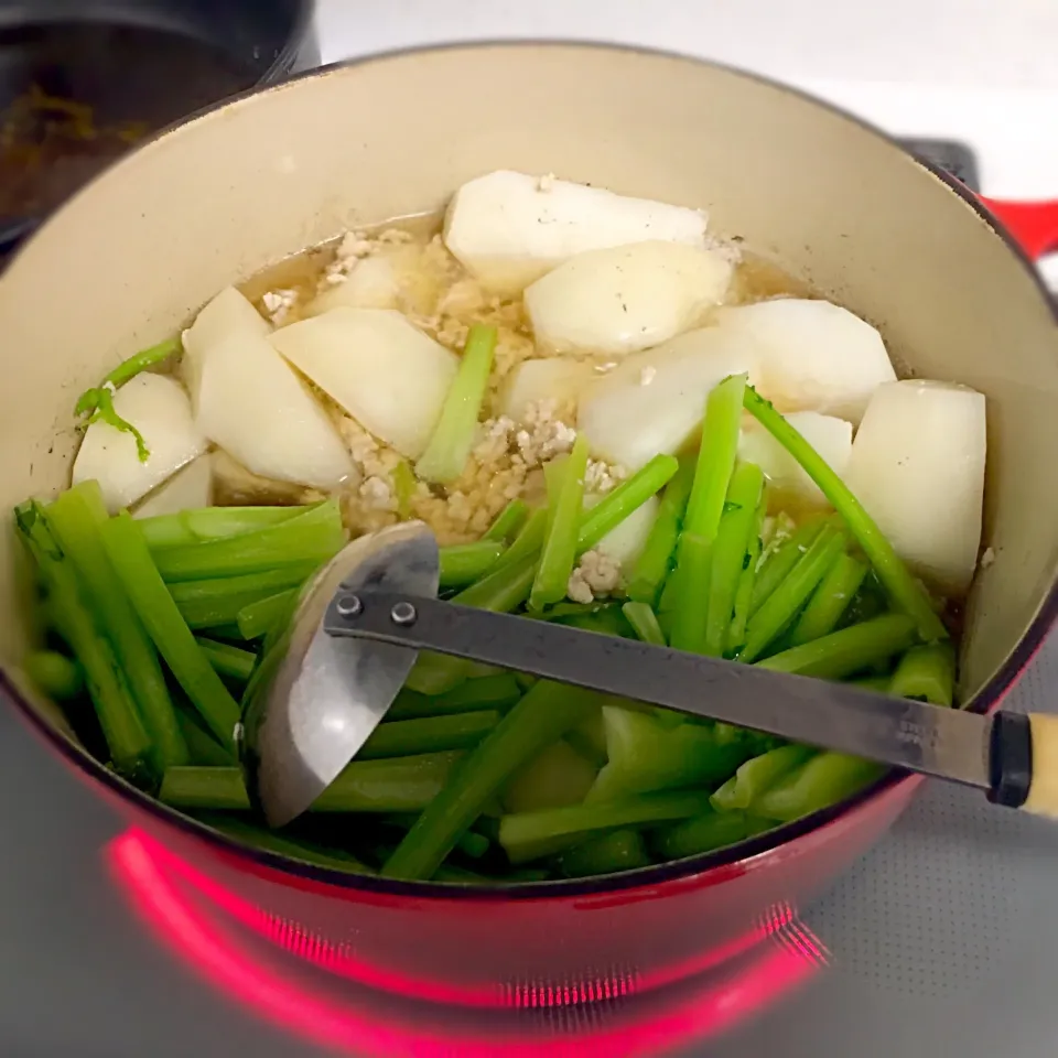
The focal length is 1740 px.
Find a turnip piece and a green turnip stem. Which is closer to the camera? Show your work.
Turnip piece: pixel (550, 226), depth ≈ 45.6 cm
Green turnip stem: pixel (335, 798), depth ≈ 34.7 cm
Comparison: 34.7 < 45.6
Closer: green turnip stem
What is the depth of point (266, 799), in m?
0.34
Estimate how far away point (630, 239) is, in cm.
46.0
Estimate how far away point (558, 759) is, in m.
0.36
